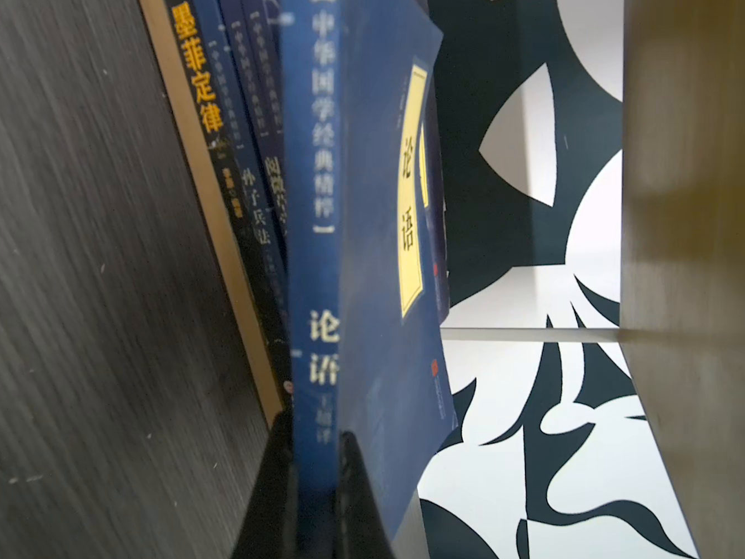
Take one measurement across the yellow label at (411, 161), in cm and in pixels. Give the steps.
True size ≈ 8.8 cm
Edges: (409, 308), (413, 67)
Apparent size = √((413 - 409)² + (308 - 67)²) = 241 px
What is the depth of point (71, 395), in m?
0.126
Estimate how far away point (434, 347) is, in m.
0.188
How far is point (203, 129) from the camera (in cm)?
13.3
